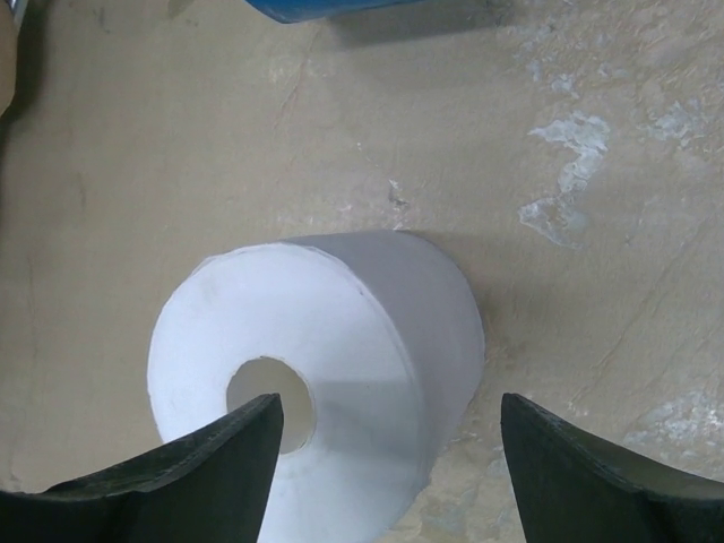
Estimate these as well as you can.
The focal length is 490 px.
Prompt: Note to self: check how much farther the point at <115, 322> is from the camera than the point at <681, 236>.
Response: About 0.143 m.

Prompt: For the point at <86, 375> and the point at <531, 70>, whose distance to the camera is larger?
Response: The point at <86, 375>.

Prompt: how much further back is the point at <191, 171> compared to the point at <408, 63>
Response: About 0.062 m.

